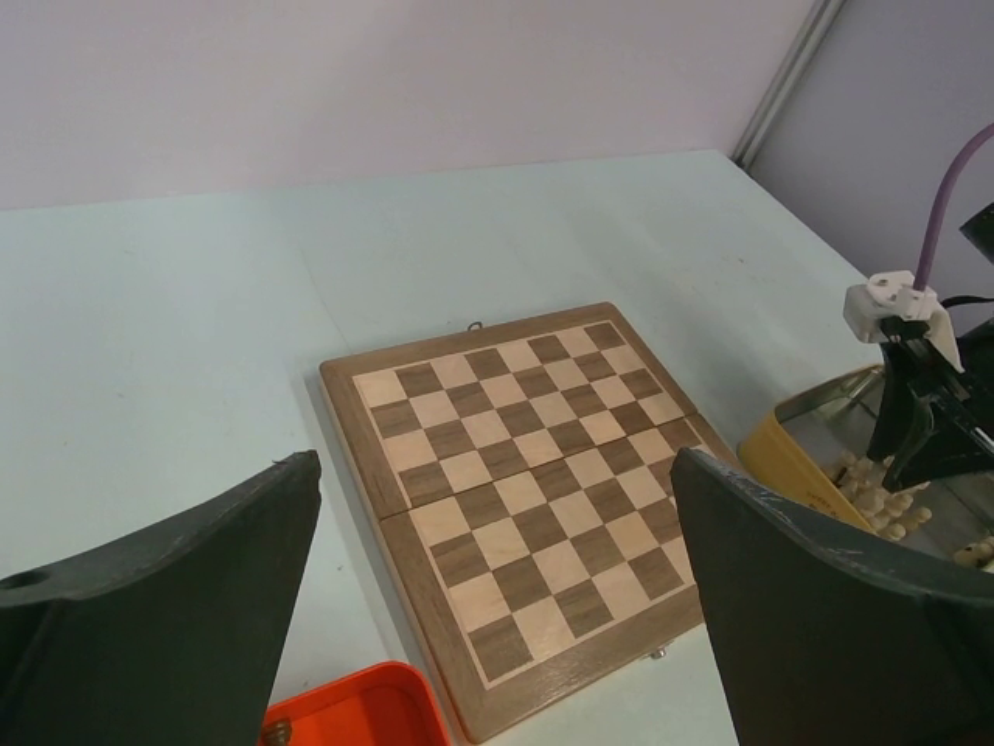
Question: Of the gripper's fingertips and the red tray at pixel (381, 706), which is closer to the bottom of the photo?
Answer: the red tray at pixel (381, 706)

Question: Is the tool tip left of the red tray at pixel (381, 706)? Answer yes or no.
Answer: no

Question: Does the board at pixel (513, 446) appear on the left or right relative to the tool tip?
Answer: right

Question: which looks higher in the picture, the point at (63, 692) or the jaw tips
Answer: the jaw tips

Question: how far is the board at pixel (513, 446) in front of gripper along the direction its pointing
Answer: roughly 0.170m

